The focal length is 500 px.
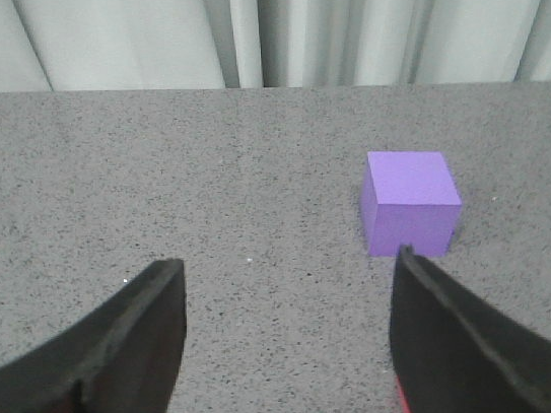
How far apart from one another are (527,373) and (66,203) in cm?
43.6

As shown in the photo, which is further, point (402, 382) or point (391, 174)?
point (391, 174)

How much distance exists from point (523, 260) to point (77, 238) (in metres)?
0.360

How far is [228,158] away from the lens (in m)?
0.489

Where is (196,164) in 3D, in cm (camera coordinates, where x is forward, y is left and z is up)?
(48.3, 7.7, 4.1)

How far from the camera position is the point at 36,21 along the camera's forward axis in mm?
526

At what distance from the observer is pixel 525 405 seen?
0.068m

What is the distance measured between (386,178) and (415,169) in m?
0.026

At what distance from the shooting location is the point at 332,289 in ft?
1.241

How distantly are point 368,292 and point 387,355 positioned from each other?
0.050m

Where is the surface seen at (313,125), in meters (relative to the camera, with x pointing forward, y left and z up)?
(0.528, -0.040, 0.087)

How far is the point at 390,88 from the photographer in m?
0.580

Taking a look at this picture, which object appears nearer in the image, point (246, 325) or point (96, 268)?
point (246, 325)

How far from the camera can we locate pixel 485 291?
37.6 centimetres

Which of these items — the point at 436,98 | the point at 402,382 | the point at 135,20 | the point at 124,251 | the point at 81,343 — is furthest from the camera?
the point at 436,98

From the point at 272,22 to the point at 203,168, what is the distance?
20.2 centimetres

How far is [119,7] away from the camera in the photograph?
20.22 inches

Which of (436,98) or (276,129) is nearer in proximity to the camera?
(276,129)

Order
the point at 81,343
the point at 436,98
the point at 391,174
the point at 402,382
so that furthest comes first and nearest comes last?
the point at 436,98 > the point at 391,174 > the point at 402,382 > the point at 81,343

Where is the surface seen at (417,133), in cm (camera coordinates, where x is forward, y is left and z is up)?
(51.7, -14.9, 7.7)

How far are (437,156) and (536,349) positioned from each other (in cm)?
33.9

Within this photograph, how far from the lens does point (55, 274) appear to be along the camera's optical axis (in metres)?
0.392

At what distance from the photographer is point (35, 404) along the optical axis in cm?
6.4
